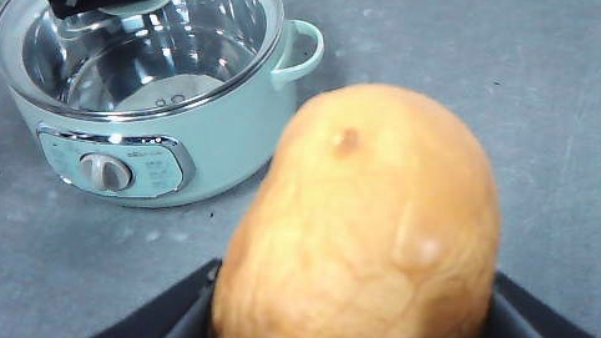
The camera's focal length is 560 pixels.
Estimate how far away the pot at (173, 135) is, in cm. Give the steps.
Actual size: about 22.7 cm
Edge pixels: (31, 130), (282, 11)
Size in the image = sqrt((282 - 31)^2 + (130 - 11)^2) = 278 px
Distance = focal length * actual size / size in the image = 560 * 22.7 / 278 = 45.7 cm
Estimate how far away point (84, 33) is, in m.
0.551
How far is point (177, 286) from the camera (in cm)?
11.1
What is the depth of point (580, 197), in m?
0.552
